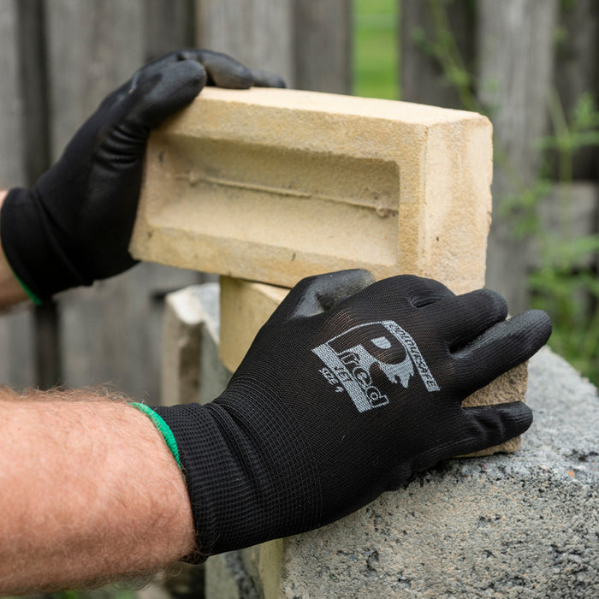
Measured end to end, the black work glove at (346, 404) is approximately 9in.
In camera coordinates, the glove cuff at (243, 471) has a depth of 25in.
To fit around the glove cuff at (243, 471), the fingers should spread 3in.
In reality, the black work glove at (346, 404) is 5in wide.
